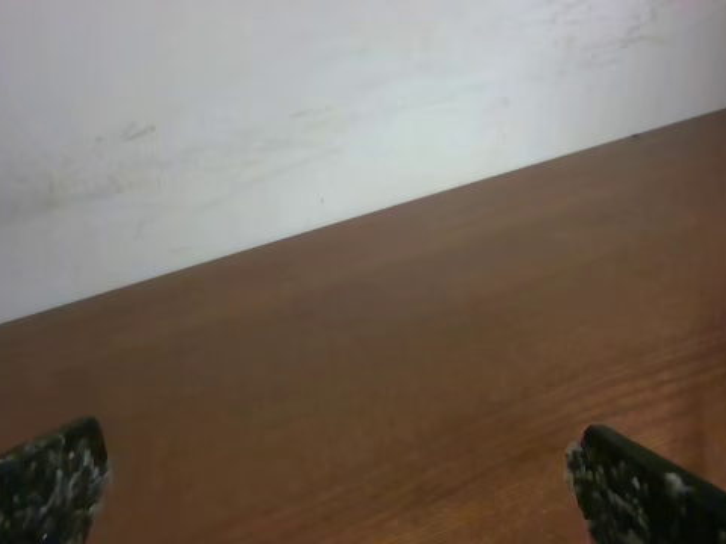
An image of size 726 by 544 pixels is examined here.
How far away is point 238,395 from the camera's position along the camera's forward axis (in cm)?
38.7

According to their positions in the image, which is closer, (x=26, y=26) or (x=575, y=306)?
(x=575, y=306)

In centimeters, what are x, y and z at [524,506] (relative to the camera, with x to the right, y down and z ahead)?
(8.7, 12.7, 26.5)

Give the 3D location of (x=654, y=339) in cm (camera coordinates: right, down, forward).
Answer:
(21.0, 4.9, 35.8)

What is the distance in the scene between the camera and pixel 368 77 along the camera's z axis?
0.59 meters

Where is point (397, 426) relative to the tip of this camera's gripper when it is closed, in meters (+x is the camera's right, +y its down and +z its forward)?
(0.026, 0.070, 0.235)

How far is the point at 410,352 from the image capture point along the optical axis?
1.294 ft

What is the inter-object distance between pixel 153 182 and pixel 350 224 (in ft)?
0.80

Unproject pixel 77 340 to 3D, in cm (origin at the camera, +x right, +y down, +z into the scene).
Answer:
(-30.0, 7.2, 50.7)

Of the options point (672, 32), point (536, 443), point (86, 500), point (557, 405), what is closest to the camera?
point (86, 500)

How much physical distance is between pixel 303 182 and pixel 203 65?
0.568 ft

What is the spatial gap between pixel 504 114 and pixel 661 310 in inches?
14.55

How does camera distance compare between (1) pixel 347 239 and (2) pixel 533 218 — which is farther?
(1) pixel 347 239

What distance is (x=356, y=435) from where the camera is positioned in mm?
330

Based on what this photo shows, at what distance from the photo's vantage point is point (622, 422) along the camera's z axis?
30.2cm

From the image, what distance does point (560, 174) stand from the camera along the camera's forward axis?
65.7 cm

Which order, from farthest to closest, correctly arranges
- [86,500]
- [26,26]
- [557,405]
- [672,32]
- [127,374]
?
[672,32], [26,26], [127,374], [557,405], [86,500]

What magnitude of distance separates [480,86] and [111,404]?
55.4 cm

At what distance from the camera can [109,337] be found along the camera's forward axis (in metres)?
0.50

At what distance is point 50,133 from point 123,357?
0.26 m

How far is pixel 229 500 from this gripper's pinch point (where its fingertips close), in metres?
0.25

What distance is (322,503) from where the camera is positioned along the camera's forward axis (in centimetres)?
28.8

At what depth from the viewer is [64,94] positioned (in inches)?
19.83

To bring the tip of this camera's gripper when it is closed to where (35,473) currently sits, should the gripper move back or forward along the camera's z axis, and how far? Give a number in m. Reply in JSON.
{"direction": "back", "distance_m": 0.024}

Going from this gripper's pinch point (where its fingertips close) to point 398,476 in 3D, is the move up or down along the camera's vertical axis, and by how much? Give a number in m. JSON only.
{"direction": "down", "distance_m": 0.090}

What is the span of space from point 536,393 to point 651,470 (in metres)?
0.27

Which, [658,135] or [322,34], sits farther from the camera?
[658,135]
